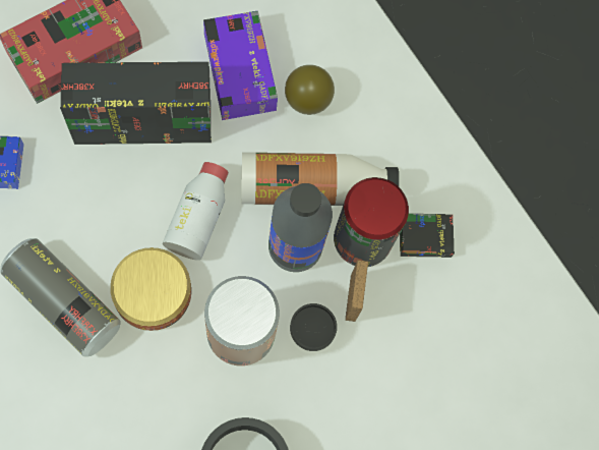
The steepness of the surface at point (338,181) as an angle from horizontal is 23 deg.
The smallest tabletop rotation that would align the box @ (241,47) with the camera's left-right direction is 78 deg.
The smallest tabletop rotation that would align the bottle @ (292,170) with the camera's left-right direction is 0 deg.
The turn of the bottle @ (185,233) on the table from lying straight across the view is 70 deg.
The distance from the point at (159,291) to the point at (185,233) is 6.7cm.
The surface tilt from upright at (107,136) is 0 deg.
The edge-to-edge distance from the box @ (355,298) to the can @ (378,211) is 1.0cm.
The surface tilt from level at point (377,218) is 0 deg.
